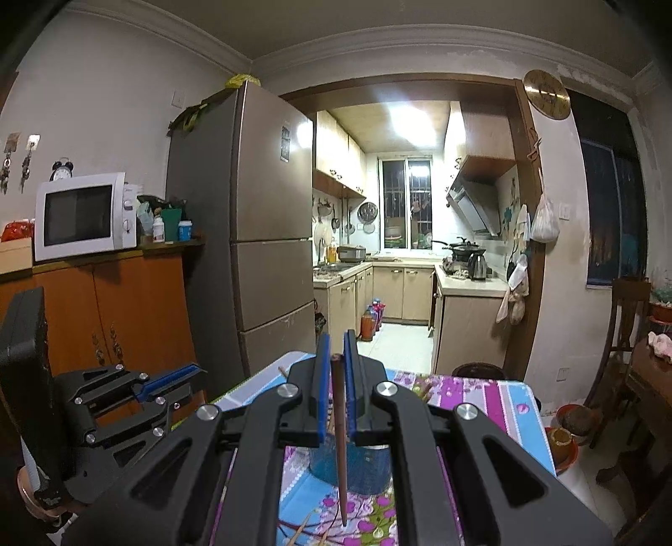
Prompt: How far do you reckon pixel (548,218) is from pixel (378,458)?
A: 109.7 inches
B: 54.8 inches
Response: B

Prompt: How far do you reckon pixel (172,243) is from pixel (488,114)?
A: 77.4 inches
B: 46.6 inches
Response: A

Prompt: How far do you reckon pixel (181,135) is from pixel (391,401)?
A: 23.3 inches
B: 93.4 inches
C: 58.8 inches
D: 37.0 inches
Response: C

